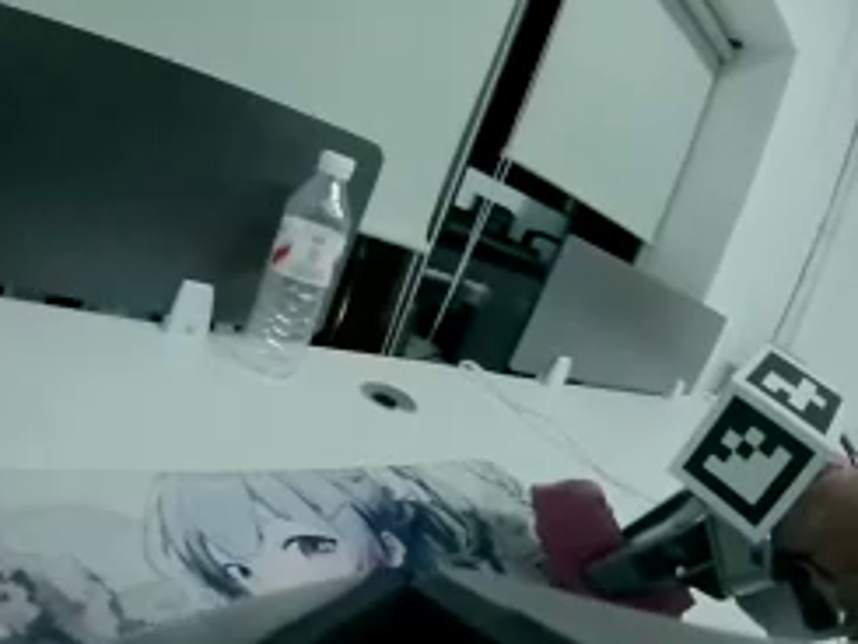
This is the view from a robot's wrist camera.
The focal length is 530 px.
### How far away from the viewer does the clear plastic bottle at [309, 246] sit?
486 mm

